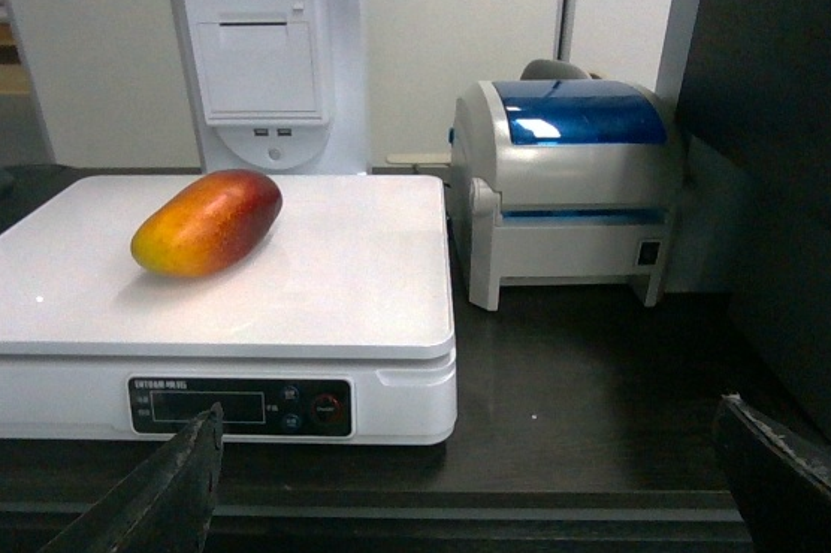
Looking down the gripper's axis, how far ahead of the tips is the mango in cm?
27.8 centimetres.
So is the mango left of the fingers, or right of them?
Left.
